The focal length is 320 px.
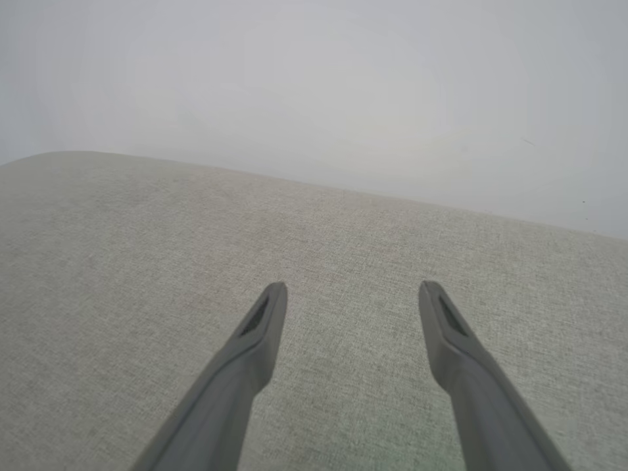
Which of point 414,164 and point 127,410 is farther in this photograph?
point 414,164

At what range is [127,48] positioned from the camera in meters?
0.533

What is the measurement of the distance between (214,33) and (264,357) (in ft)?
1.637

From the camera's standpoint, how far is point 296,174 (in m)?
0.544

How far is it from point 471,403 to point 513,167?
420 millimetres

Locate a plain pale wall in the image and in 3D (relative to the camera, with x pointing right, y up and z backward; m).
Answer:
(346, 78), at (0.043, 0.204, -0.420)

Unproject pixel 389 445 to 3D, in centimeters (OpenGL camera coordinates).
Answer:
(3.4, -9.4, -14.3)

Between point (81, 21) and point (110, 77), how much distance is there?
0.087 meters

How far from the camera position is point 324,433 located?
0.491ft

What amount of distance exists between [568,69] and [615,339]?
29.5 cm

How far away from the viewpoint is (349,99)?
0.435m

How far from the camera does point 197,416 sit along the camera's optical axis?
0.215ft

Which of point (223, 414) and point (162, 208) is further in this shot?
point (162, 208)

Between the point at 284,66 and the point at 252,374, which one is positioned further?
the point at 284,66

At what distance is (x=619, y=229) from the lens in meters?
0.382

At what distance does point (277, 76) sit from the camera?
0.458 meters

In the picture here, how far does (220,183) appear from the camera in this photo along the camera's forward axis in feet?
1.179

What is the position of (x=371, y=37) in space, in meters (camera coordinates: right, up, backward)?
(0.068, 0.236, -0.379)
